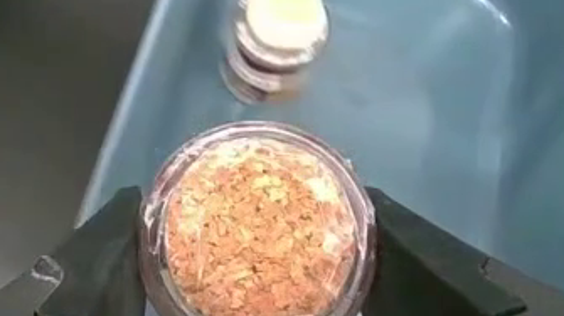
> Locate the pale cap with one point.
(276, 27)
